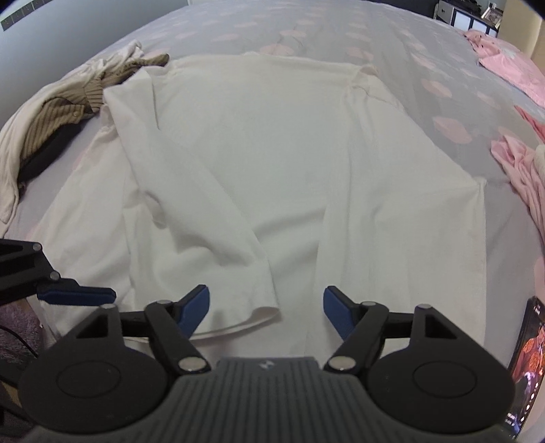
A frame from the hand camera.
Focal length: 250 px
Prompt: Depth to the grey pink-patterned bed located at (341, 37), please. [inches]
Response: About 19.1 in

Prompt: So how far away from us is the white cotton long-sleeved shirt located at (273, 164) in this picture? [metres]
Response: About 0.256 m

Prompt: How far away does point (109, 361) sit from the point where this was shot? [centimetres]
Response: About 4.8 cm

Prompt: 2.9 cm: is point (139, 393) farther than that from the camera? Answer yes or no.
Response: Yes

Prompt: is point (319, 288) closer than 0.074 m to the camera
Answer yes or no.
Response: No

